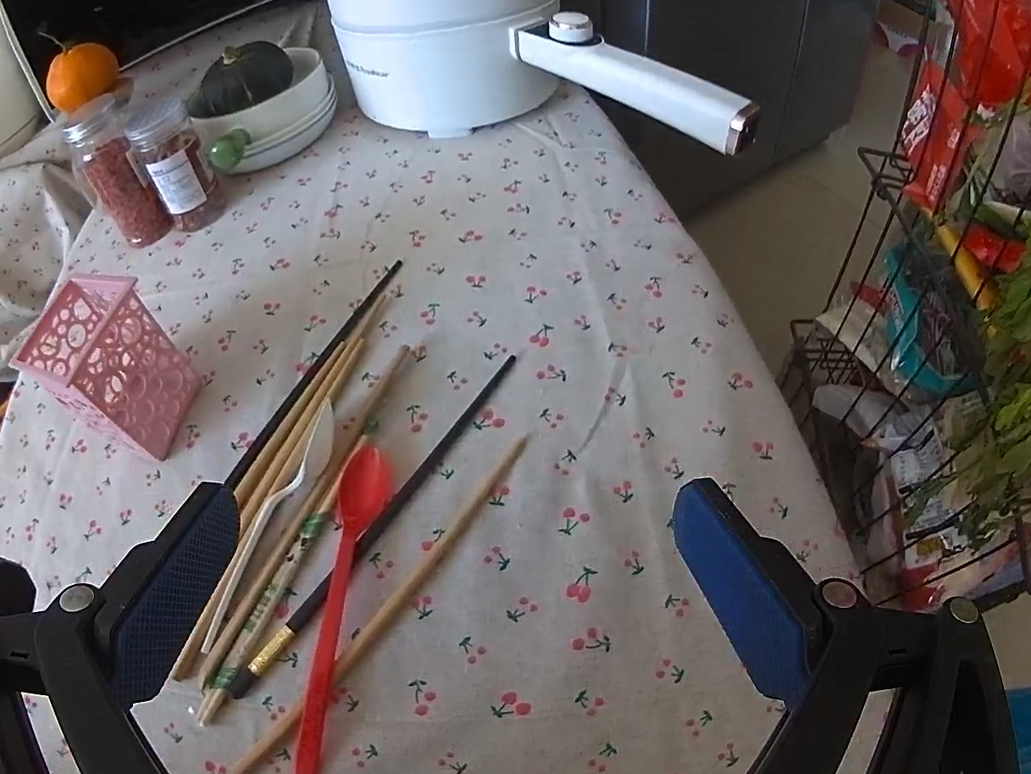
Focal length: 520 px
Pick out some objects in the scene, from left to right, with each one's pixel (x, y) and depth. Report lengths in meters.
1. pink plastic basket: [96, 346]; 0.234 m
2. glass jar: [97, 141]; 0.343 m
3. glass jar: [163, 138]; 0.362 m
4. black chopstick: [243, 681]; 0.203 m
5. dark green pumpkin: [246, 75]; 0.425 m
6. wooden chopstick: [268, 580]; 0.238 m
7. wooden chopstick: [290, 458]; 0.282 m
8. white bowl: [310, 86]; 0.443 m

